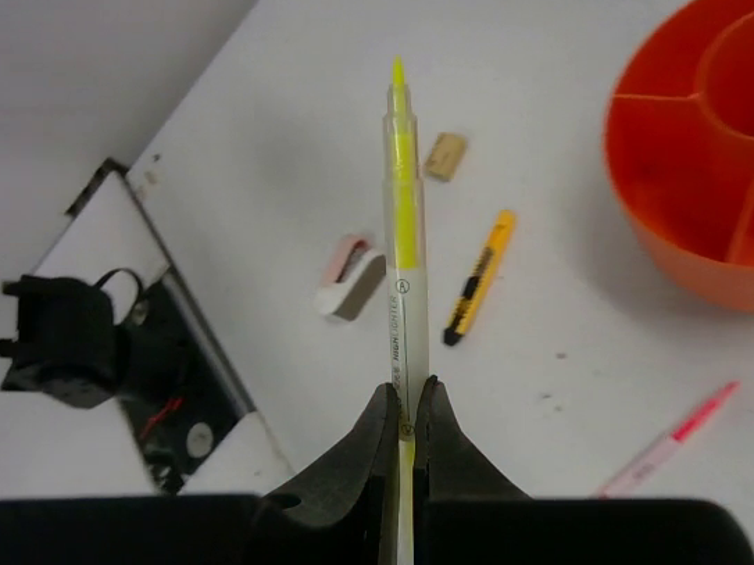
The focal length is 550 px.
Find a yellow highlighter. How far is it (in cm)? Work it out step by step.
Pixel: (476, 286)
Edge pixels: (449, 345), (512, 212)
Span in the image = sqrt((512 - 449)^2 + (345 - 212)^2) = 147 px
True span: about 10.2 cm
Depth = focal length * true span / span in the image = 550 * 10.2 / 147 = 38.2 cm
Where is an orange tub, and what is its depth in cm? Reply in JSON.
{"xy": [711, 199], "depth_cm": 28.6}
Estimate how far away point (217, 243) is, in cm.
52.9
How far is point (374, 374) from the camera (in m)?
0.407
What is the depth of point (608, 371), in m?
0.327
